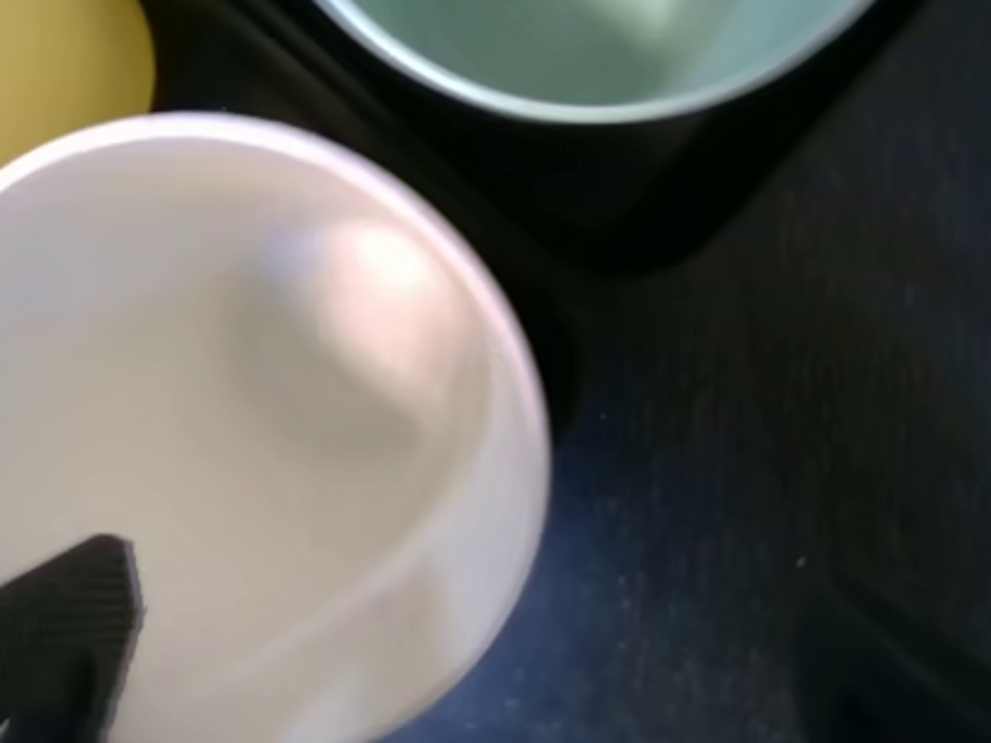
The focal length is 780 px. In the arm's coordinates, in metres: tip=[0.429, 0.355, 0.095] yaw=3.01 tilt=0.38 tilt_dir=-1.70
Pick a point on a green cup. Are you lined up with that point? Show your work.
Green cup: pixel (575, 3)
Spot straight below the gripper: (468, 425)
Offset right in the image ≈ 0.019 m
Offset up in the image ≈ 0.087 m
Image right, in the arm's axes = (cos(yaw), sin(yaw)) = (cos(3.01), sin(3.01)) = (-0.991, 0.131)
Image up, in the arm's axes = (-sin(yaw), cos(yaw)) = (-0.131, -0.991)
Move = offset right × image right + offset up × image up = 0.019 × (-0.991, 0.131) + 0.087 × (-0.131, -0.991) = (-0.030, -0.084) m
Goal = tip + move = (0.429, 0.355) + (-0.030, -0.084) = (0.399, 0.271) m
Length of the move = √((-0.030)² + (-0.084)²) = 0.089 m
Lined up (within 0.02 m)? 0.089 ≥ 0.02, so no
